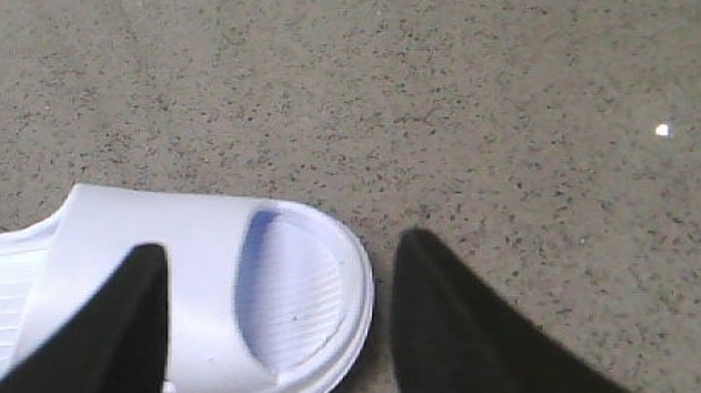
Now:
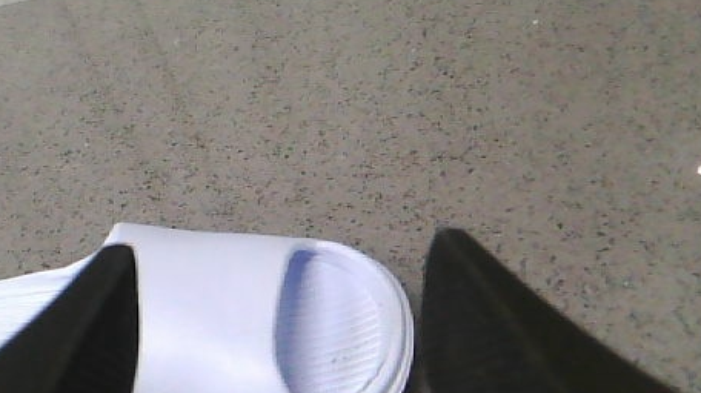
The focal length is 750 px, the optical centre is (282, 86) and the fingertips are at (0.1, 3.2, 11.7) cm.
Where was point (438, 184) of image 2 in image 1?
[401, 146]
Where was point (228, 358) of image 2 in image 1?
[188, 318]
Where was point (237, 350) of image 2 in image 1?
[197, 310]
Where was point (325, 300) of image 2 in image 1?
[286, 259]
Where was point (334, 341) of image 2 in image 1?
[295, 300]
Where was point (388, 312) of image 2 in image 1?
[348, 270]
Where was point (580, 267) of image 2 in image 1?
[538, 226]
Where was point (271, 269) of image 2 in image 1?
[233, 230]
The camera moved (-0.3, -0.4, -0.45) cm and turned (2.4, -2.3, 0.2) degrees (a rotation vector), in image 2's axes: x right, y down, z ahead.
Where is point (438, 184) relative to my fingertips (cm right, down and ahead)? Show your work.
Match in image 1: (401, 146)
Lens distortion: small
Without the rotation = (401, 146) rotated by (-2.4, 2.3, -0.2) degrees = (433, 178)
Parallax in y = 178 − 184 = -6 px, too small to triangulate
Depth by eye ≈ 37.1 cm
Right of the camera = (x − centre x) × depth / focal length = (438 − 282) × 37.1 / 750 = 7.7 cm
Down from the camera = (y − centre y) × depth / focal length = (184 − 86) × 37.1 / 750 = 4.8 cm
Offset = (right, down, depth) − fingertips = (7.7, 4.8, 37.1) − (0.1, 3.2, 11.7) = (7.6, 1.6, 25.4) cm
Between the fingers? no
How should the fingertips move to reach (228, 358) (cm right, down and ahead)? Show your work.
Match in image 1: (188, 318)
Lens distortion: small, but the point shifts too little to triangulate reliably
Depth by eye ≈ 27.3 cm
Right of the camera = (x − centre x) × depth / focal length = (228 − 282) × 27.3 / 750 = -2.0 cm
Down from the camera = (y − centre y) × depth / focal length = (358 − 86) × 27.3 / 750 = 9.9 cm
Offset = (right, down, depth) − fingertips = (-2.0, 9.9, 27.3) − (0.1, 3.2, 11.7) = (-2.1, 6.7, 15.6) cm
Between the fingers? no
